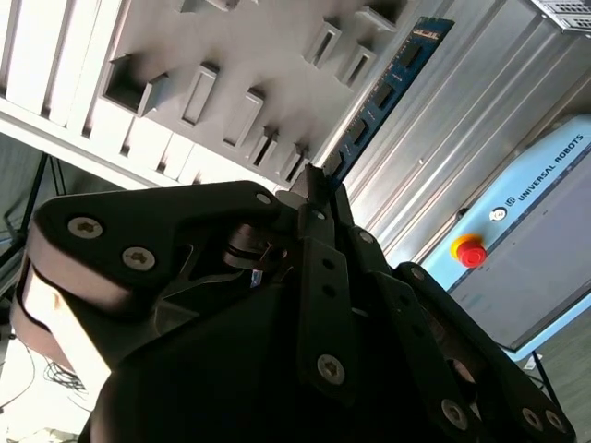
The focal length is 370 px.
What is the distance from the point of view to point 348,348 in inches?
2.95

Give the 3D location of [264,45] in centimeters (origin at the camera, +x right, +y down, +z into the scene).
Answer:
(-2.6, -15.3, 32.2)

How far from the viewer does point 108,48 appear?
1.076 feet

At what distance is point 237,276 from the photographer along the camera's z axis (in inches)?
4.41

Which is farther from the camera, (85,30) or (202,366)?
(85,30)

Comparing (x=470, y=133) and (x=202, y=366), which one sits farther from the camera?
(x=470, y=133)

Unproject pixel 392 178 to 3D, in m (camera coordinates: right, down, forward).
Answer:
(0.107, -0.044, 0.399)

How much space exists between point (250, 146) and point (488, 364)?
311 millimetres

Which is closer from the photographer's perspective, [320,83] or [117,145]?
[320,83]

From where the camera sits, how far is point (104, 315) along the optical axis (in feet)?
0.235

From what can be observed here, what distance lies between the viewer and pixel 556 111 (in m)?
0.364

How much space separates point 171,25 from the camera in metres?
0.312

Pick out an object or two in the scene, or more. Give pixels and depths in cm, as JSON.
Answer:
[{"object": "ram", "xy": [392, 77], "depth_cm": 14.4}]

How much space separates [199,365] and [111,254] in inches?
1.14

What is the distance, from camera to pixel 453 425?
0.067 meters

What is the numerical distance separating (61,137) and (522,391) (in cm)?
42.5

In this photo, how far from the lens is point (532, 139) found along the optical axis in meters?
0.378

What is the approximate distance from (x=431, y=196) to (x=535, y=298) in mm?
211
